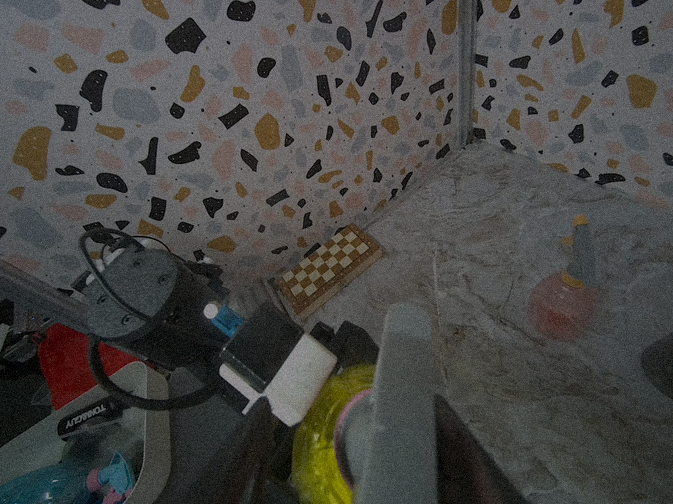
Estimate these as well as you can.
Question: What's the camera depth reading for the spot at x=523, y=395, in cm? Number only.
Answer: 43.1

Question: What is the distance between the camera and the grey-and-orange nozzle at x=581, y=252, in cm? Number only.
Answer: 35.3

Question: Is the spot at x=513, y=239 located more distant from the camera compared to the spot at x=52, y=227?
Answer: Yes.

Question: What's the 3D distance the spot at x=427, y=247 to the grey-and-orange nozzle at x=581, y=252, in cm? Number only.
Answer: 31.9

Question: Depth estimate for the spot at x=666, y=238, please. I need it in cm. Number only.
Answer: 49.3

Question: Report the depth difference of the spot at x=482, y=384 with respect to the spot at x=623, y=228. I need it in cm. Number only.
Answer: -7.1

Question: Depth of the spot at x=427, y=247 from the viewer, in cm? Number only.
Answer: 65.5

